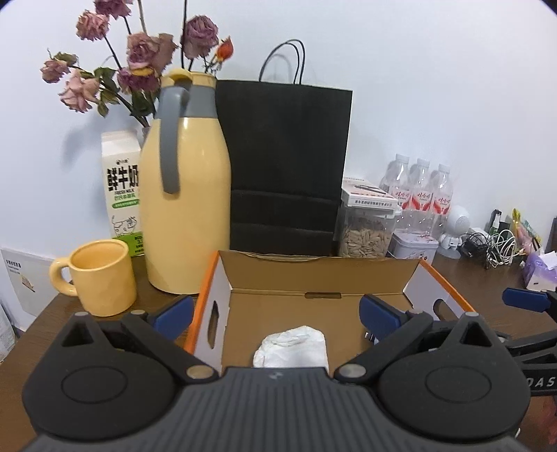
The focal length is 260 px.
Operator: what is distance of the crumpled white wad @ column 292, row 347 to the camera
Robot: 259 mm
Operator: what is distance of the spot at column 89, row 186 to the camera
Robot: 545 mm
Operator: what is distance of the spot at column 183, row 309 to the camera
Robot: 119 mm
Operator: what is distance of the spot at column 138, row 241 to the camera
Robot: 434 mm
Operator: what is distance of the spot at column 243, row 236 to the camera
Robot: 485 mm
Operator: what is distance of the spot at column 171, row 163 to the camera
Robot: 262 mm
